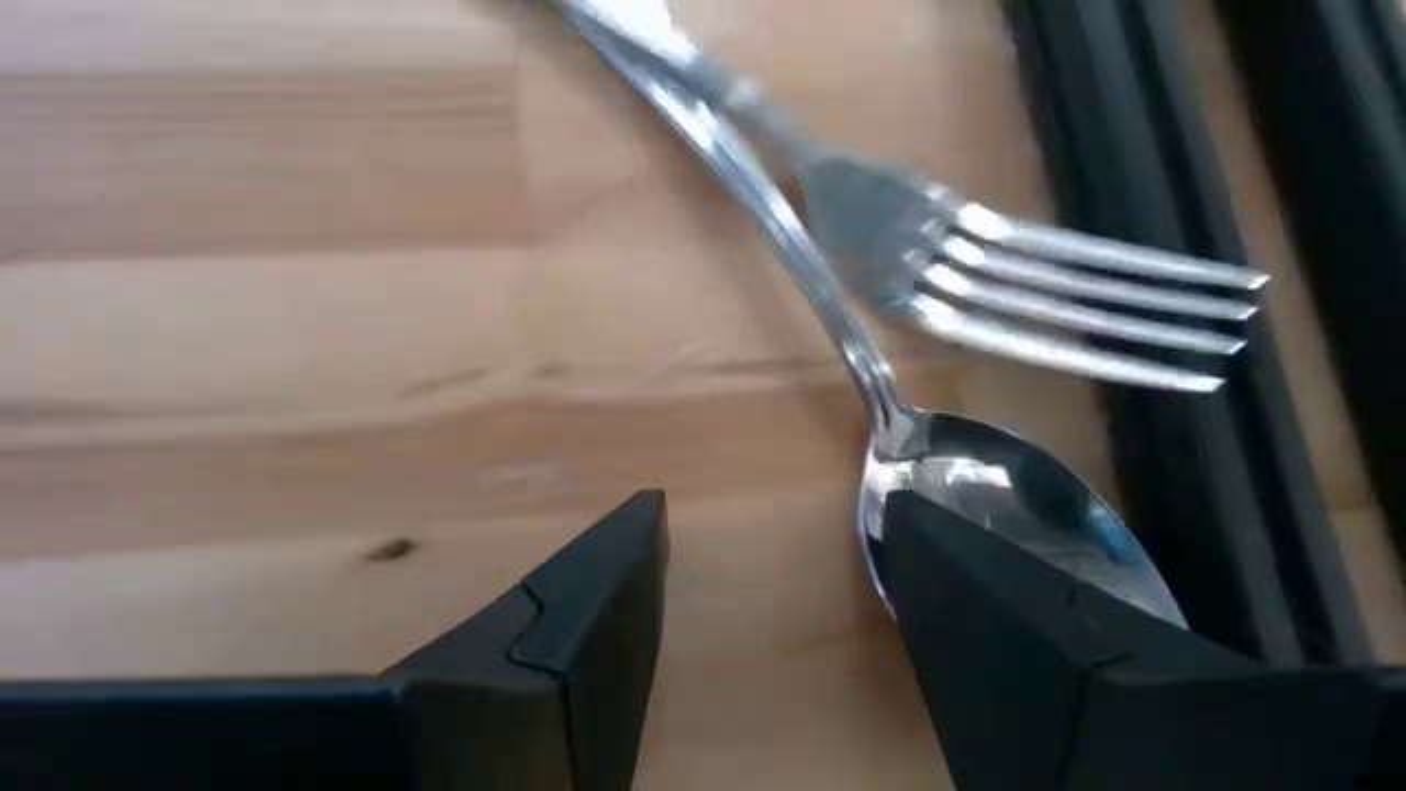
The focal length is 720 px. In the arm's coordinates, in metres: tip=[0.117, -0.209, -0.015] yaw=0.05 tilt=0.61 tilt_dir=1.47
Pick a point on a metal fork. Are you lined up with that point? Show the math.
Metal fork: pixel (1055, 282)
Where the gripper would land if it went straight down: (776, 521)
Offset right in the picture ≈ 0.046 m
Offset up in the picture ≈ 0.039 m
Picture right, in the arm's axes = (cos(yaw), sin(yaw)) = (cos(0.05), sin(0.05)) = (0.999, 0.050)
Picture up, in the arm's axes = (-sin(yaw), cos(yaw)) = (-0.050, 0.999)
Move = offset right · picture right + offset up · picture up = 0.046 · (0.999, 0.050) + 0.039 · (-0.050, 0.999) = (0.044, 0.041) m
New position = tip + move = (0.117, -0.209) + (0.044, 0.041) = (0.161, -0.168) m
Distance to move = √(0.044² + 0.041²) = 0.060 m
Lined up (within 0.02 m)? 0.060 ≥ 0.02, so no
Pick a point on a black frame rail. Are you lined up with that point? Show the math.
Black frame rail: pixel (1323, 132)
Where the gripper would land if it went straight down: (776, 521)
Offset right in the picture ≈ 0.103 m
Offset up in the picture ≈ 0.071 m
Picture right, in the arm's axes = (cos(yaw), sin(yaw)) = (cos(0.05), sin(0.05)) = (0.999, 0.050)
Picture up, in the arm's axes = (-sin(yaw), cos(yaw)) = (-0.050, 0.999)
Move = offset right · picture right + offset up · picture up = 0.103 · (0.999, 0.050) + 0.071 · (-0.050, 0.999) = (0.099, 0.076) m
New position = tip + move = (0.117, -0.209) + (0.099, 0.076) = (0.216, -0.133) m
Distance to move = √(0.099² + 0.076²) = 0.125 m
Lined up (within 0.02 m)? 0.125 ≥ 0.02, so no
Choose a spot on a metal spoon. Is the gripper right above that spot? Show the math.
Metal spoon: pixel (994, 504)
Where the gripper would land if it went straight down: (776, 521)
Offset right in the picture ≈ 0.033 m
Offset up in the picture ≈ 0.002 m
Picture right, in the arm's axes = (cos(yaw), sin(yaw)) = (cos(0.05), sin(0.05)) = (0.999, 0.050)
Picture up, in the arm's axes = (-sin(yaw), cos(yaw)) = (-0.050, 0.999)
Move = offset right · picture right + offset up · picture up = 0.033 · (0.999, 0.050) + 0.002 · (-0.050, 0.999) = (0.033, 0.004) m
New position = tip + move = (0.117, -0.209) + (0.033, 0.004) = (0.150, -0.205) m
Distance to move = √(0.033² + 0.004²) = 0.033 m
Lined up (within 0.02 m)? 0.033 ≥ 0.02, so no
